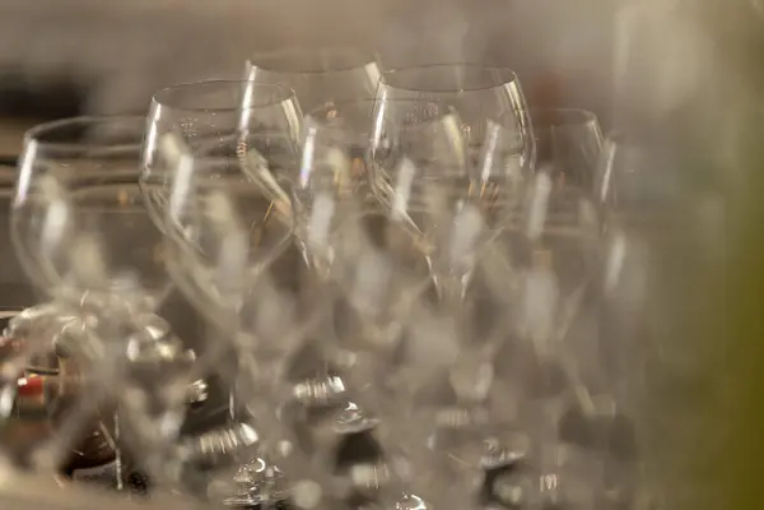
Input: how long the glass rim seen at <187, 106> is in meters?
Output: 0.065 meters
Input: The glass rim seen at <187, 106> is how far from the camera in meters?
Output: 0.724 meters
